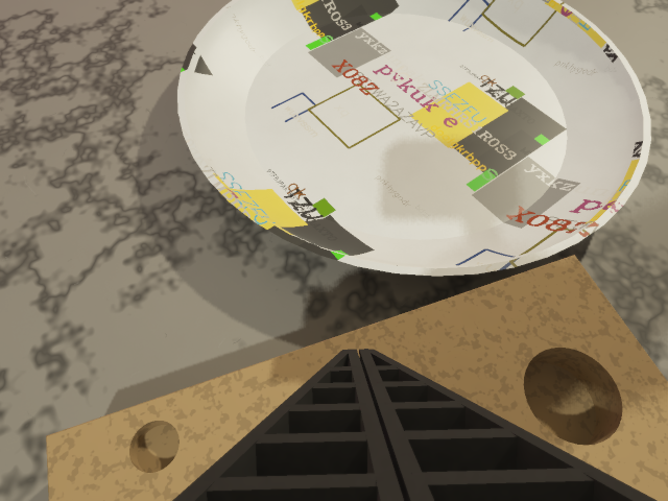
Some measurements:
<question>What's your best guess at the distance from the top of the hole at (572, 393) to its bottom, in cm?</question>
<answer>2</answer>
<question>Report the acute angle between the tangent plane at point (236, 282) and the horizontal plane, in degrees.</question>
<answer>0</answer>
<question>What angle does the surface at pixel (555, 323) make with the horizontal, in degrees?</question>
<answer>0</answer>
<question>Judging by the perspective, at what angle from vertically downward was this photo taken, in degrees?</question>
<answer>31</answer>
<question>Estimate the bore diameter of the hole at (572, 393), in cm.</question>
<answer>3</answer>
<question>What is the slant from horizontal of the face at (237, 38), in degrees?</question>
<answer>38</answer>
